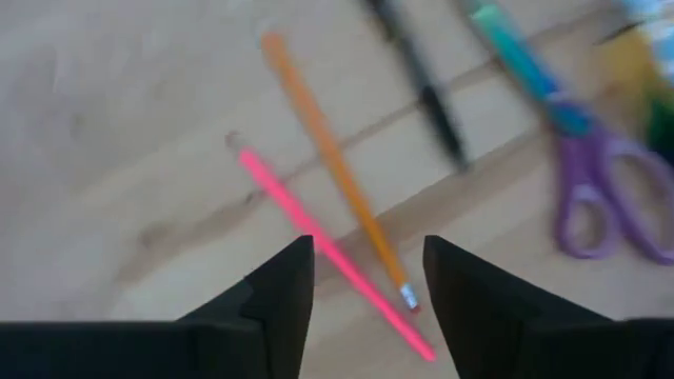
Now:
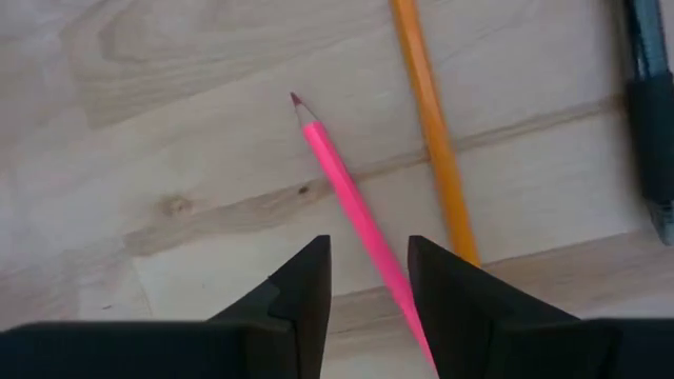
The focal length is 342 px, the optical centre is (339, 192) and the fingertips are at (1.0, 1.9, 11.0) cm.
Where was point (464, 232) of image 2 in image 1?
[357, 199]
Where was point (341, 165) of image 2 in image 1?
[271, 175]
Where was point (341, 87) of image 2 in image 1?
[259, 124]
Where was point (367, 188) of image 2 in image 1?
[290, 187]
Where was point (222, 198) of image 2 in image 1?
[190, 217]
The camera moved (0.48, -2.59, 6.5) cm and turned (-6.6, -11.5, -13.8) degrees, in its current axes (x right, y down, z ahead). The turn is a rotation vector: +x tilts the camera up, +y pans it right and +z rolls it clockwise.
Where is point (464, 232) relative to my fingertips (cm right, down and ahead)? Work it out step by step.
Match in image 1: (357, 199)
Lens distortion: small
Corrected for the turn = (357, 199) rotated by (6.6, 11.5, 13.8) degrees = (430, 172)
Shift in y = 172 - 232 = -60 px
Pixels from centre = 172 - 192 = -20 px
Depth = (focal length * move down - pixels from centre * move ahead) / shift = (342 * (-2.59) - (-20) * 6.5) / (-60) = (-885.78 - (-130)) / (-60) = -755.78 / (-60) = 12.6 cm
Right of the camera = (x - centre x) * depth / focal length = (464 - 339) * 12.6 / 342 = 4.6 cm
Down from the camera = (y - centre y) * depth / focal length = (232 - 192) * 12.6 / 342 = 1.5 cm
From the fingertips = (right, down, depth) - fingertips = (4.6, 1.5, 12.6) - (1.0, 1.9, 11.0) = (3.6, -0.4, 1.6) cm
Is that point where the fingertips would close? no
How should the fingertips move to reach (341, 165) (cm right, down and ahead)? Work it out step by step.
Match in image 1: (271, 175)
Lens distortion: small
Corrected for the turn = (271, 175) rotated by (6.6, 11.5, 13.8) degrees = (350, 128)
Shift in y = 128 - 165 = -37 px
Pixels from centre = 128 - 192 = -64 px
Depth = (focal length * move down - pixels from centre * move ahead) / shift = (342 * (-2.59) - (-64) * 6.5) / (-37) = (-885.78 - (-416)) / (-37) = -469.78 / (-37) = 12.7 cm
Right of the camera = (x - centre x) * depth / focal length = (341 - 339) * 12.7 / 342 = 0.1 cm
Down from the camera = (y - centre y) * depth / focal length = (165 - 192) * 12.7 / 342 = -1.0 cm
From the fingertips = (right, down, depth) - fingertips = (0.1, -1.0, 12.7) - (1.0, 1.9, 11.0) = (-0.9, -2.9, 1.7) cm
Is that point where the fingertips would close? no
